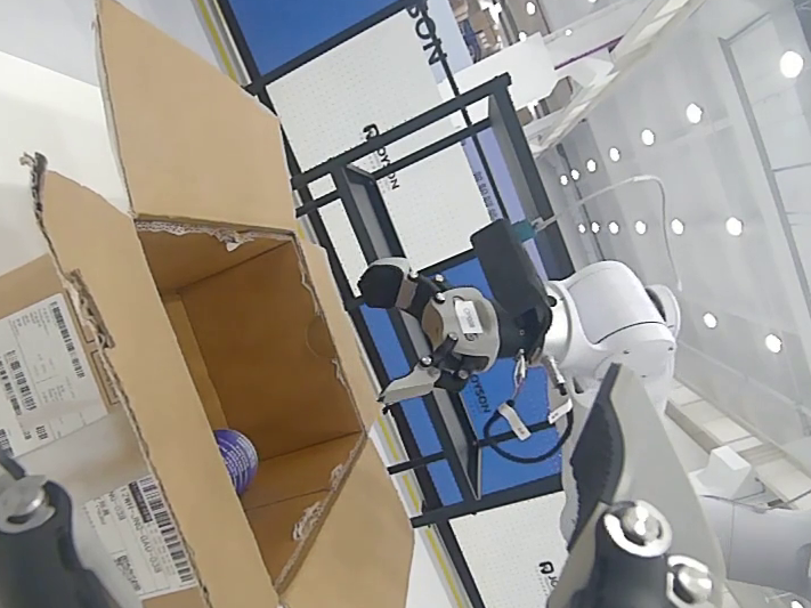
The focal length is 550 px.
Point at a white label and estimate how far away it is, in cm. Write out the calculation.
Position in the image: (25, 374)
Edge pixels: (2, 319), (55, 438)
Size in the image = √((55 − 2)² + (438 − 319)²) = 130 px
True size ≈ 7.6 cm
Distance = focal length × true size / size in the image = 550 × 7.6 / 130 = 32.2 cm
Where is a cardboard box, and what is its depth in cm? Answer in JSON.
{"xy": [203, 311], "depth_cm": 61.9}
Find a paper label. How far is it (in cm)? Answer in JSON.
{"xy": [131, 520], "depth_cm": 31.5}
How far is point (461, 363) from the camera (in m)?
0.472
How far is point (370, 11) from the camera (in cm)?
301.9
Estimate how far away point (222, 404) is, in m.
0.627
